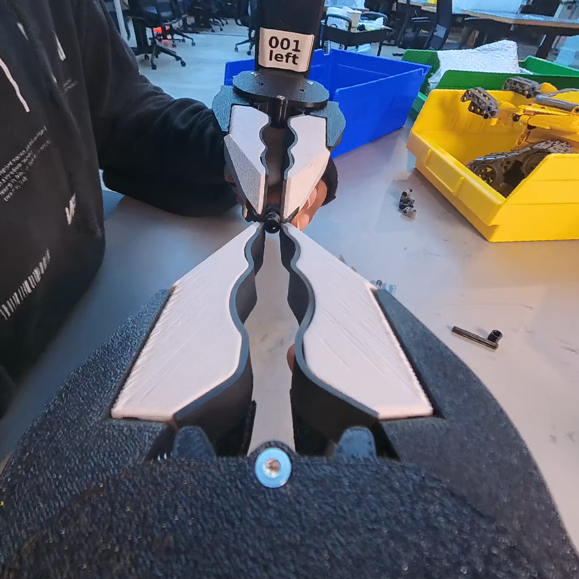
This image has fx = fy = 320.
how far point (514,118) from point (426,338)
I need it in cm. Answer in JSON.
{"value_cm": 40.4}
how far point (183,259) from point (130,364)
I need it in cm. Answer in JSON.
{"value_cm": 23.5}
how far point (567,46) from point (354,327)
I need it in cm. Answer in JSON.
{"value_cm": 675.8}
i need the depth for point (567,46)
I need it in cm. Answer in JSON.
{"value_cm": 440.5}
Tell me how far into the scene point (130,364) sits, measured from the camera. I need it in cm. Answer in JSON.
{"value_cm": 7.3}
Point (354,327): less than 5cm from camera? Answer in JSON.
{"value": false}
